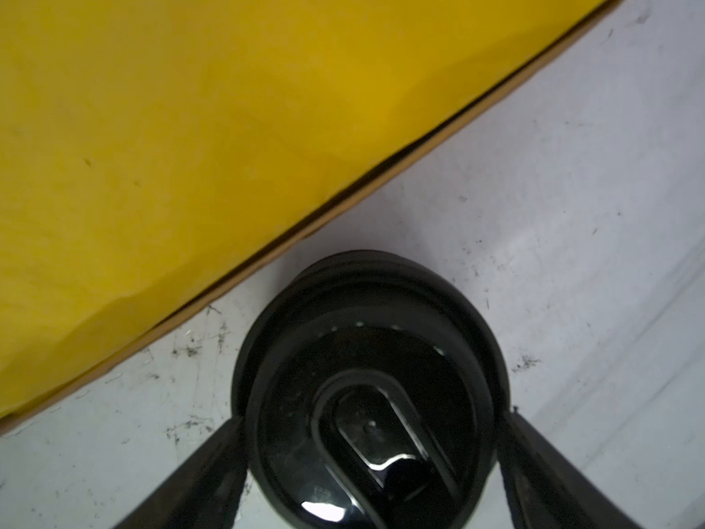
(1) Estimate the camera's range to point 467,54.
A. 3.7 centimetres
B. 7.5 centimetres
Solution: B
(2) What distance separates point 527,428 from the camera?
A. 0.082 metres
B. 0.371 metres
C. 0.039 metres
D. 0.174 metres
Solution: A
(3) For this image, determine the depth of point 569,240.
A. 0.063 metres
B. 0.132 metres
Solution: B
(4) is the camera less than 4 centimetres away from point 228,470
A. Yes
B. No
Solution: B
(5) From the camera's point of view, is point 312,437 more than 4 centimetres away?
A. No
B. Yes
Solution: B
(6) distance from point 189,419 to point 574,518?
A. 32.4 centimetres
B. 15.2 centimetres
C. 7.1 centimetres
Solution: B
